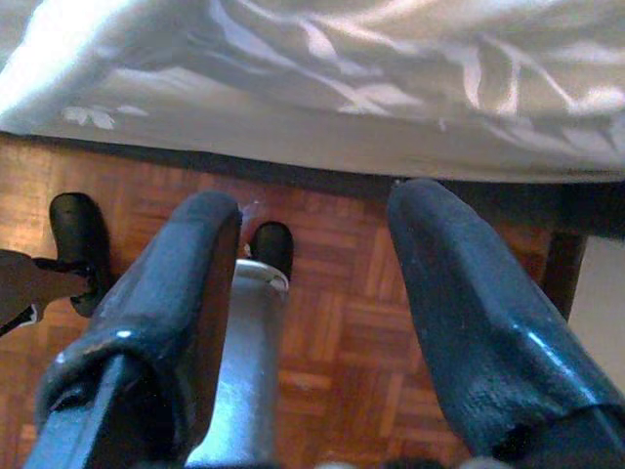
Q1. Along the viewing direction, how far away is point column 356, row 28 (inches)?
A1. The camera is 5.6 inches from point column 356, row 28.

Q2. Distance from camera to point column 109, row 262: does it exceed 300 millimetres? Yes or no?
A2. Yes.

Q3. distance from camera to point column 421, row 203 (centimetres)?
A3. 8.1 centimetres.

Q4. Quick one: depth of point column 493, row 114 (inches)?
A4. Its depth is about 8.0 inches.

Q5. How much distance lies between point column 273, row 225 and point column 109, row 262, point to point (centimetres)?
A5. My estimate is 27.9 centimetres.

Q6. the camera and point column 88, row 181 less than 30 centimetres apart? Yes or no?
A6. No.

